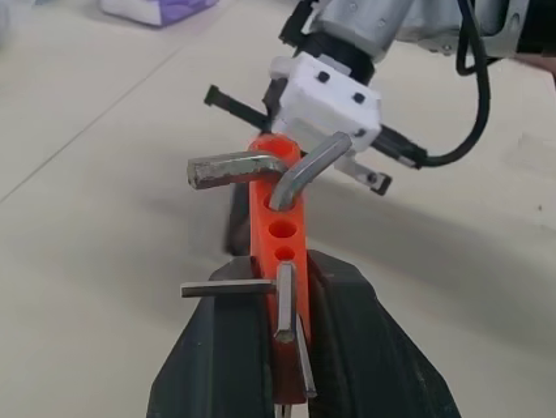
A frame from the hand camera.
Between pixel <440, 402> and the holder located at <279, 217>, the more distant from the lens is the holder located at <279, 217>.
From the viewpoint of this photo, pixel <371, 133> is 241 mm away.
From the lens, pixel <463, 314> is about 312 mm away.
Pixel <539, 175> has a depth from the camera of 453 mm.
